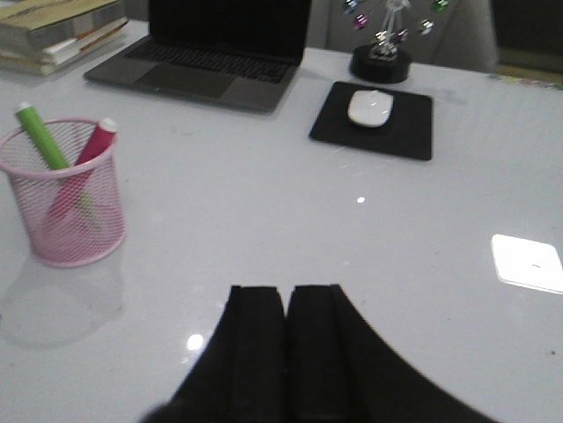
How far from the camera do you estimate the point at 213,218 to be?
0.447m

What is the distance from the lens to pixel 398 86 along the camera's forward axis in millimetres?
761

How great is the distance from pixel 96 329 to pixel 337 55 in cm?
69.7

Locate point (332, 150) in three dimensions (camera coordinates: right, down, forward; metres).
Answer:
(0.071, -0.067, 0.572)

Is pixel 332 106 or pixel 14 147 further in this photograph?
pixel 332 106

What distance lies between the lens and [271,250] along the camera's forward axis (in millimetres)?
415

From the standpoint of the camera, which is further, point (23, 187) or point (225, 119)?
point (225, 119)

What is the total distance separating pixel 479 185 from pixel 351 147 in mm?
164

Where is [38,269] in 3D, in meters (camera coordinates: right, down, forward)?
(-0.208, 0.059, 0.379)

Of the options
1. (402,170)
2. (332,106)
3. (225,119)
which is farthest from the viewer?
(332,106)

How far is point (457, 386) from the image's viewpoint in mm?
318

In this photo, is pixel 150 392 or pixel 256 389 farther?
pixel 150 392

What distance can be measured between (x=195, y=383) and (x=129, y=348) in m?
0.275

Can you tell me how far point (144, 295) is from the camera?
14.30 inches

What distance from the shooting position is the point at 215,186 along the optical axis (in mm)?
490

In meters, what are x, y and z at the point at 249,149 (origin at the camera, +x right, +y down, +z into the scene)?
(-0.038, -0.067, 0.559)

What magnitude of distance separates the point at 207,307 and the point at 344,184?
0.232 meters

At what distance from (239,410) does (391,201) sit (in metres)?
0.442

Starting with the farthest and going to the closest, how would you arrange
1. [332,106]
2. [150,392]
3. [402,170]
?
1. [332,106]
2. [402,170]
3. [150,392]

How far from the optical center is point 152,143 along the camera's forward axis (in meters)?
0.554

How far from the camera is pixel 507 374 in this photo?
32.9 centimetres

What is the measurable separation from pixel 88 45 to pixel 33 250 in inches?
19.54

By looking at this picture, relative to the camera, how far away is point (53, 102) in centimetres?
62.0
